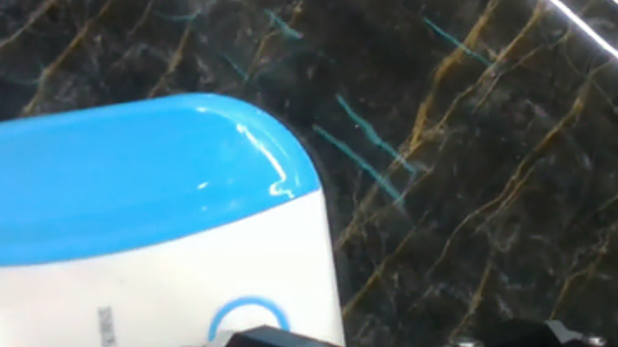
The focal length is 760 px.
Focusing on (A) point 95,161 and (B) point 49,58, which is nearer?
(A) point 95,161

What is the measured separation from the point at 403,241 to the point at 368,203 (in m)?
0.019

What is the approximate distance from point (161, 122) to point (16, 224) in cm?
5.9

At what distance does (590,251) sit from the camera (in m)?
0.274

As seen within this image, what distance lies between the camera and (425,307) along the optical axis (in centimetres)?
28.6

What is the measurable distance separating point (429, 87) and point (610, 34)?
7.0 centimetres

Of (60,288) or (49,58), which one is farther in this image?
(49,58)

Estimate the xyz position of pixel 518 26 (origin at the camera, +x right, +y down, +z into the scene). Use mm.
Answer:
(78, -55, 276)

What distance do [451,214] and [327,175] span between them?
0.049 meters

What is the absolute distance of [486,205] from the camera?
0.281 metres

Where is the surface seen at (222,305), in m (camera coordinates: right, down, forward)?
(-0.028, 0.044, 0.266)

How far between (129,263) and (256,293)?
4.4 centimetres

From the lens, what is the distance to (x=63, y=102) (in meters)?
0.308

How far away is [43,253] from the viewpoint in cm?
27.5

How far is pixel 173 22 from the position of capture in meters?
0.300

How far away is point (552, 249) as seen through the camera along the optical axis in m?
0.277

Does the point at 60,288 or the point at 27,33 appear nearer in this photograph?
the point at 60,288

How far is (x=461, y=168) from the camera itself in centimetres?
28.2

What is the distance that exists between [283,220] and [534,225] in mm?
92

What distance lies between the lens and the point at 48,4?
1.012 feet

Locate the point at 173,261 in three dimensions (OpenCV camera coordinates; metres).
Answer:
(-0.045, 0.029, 0.268)
